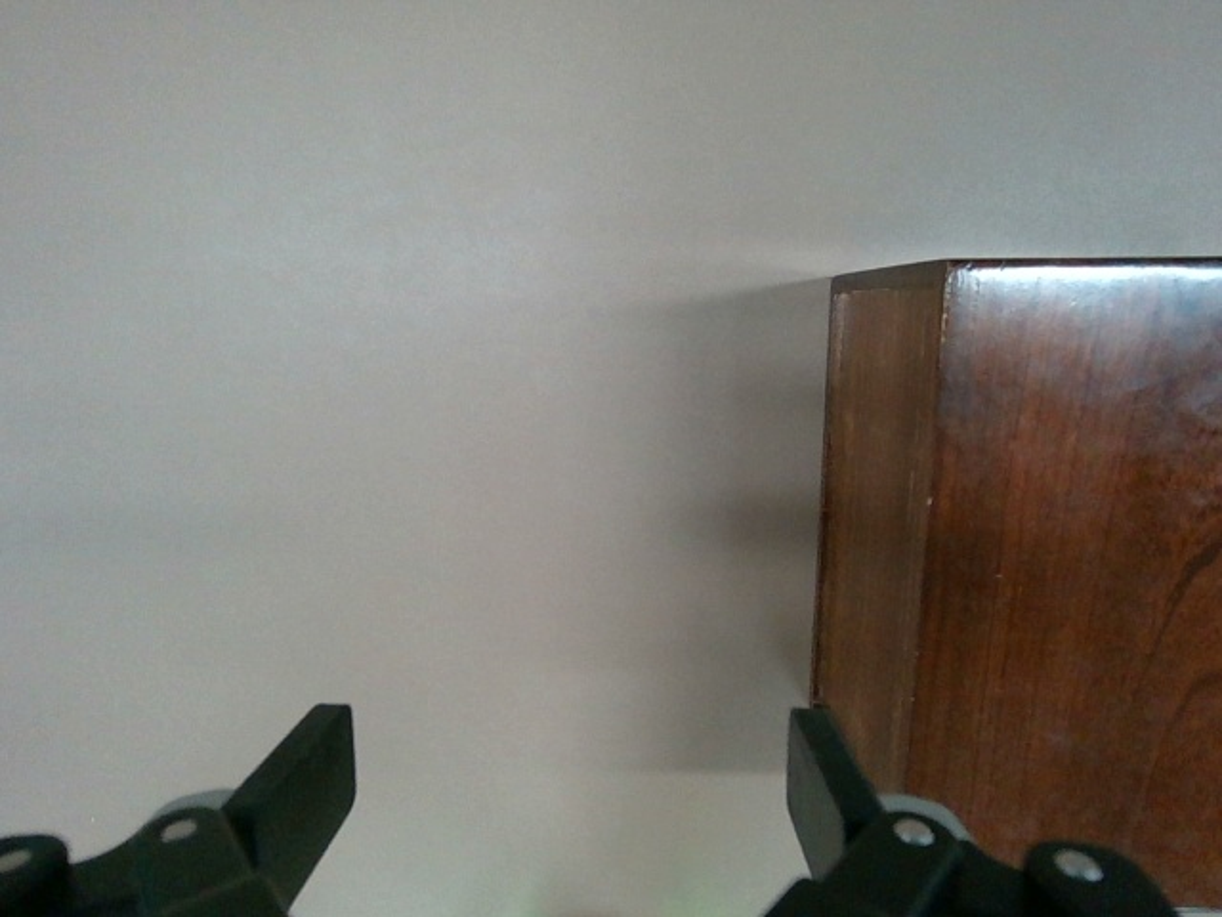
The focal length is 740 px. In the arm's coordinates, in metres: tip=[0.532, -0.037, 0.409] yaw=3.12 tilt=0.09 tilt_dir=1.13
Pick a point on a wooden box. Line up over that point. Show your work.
Wooden box: pixel (1020, 629)
Going straight down, the gripper lands at: (624, 454)
Error right in the picture ≈ 0.205 m
Error up in the picture ≈ -0.060 m
Picture right, in the arm's axes = (cos(yaw), sin(yaw)) = (cos(3.12), sin(3.12)) = (-1.000, 0.022)
Picture up, in the arm's axes = (-sin(yaw), cos(yaw)) = (-0.022, -1.000)
Move = error right × picture right + error up × picture up = 0.205 × (-1.000, 0.022) + (-0.060) × (-0.022, -1.000) = (-0.204, 0.065) m
Goal = tip + move = (0.532, -0.037) + (-0.204, 0.065) = (0.328, 0.028) m
Distance to move = √((-0.204)² + 0.065²) = 0.214 m
Lined up to begin with (within 0.02 m)? 0.214 ≥ 0.02, so no
